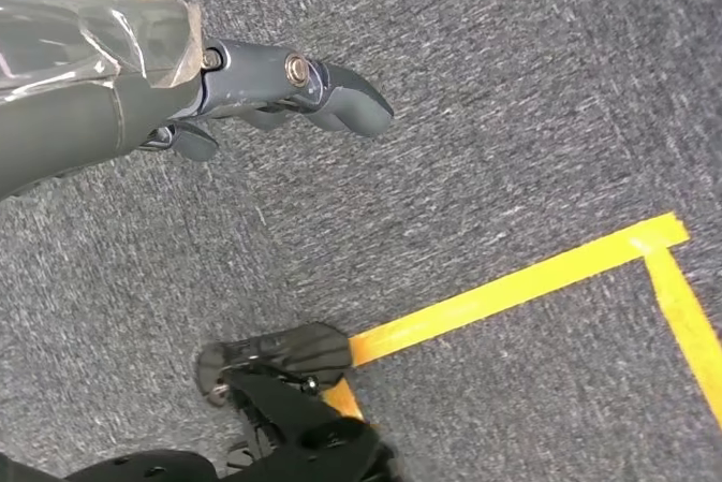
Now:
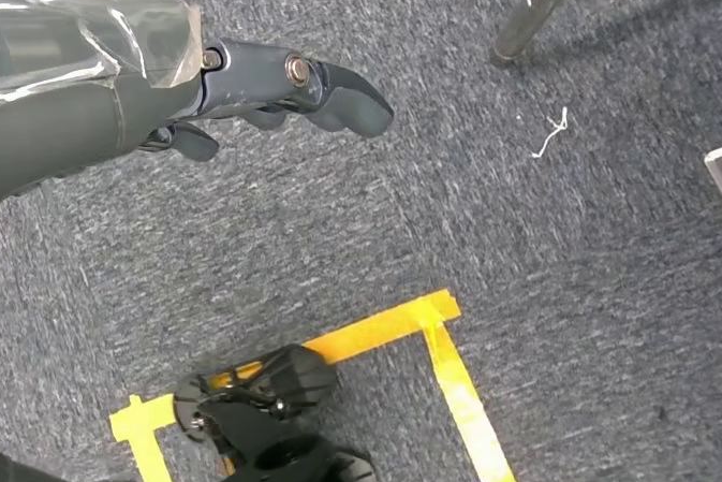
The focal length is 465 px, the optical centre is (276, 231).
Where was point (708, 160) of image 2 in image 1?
out of view
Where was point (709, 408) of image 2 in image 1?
out of view
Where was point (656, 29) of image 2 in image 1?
out of view
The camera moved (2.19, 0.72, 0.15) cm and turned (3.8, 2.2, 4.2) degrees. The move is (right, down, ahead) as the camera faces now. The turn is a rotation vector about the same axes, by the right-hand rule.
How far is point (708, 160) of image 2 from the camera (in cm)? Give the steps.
Match in image 1: out of view, so can't triangulate
Depth by eye ≈ 48.4 cm
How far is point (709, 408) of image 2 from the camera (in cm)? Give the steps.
Match in image 1: out of view, so can't triangulate
Depth by eye ≈ 48.5 cm
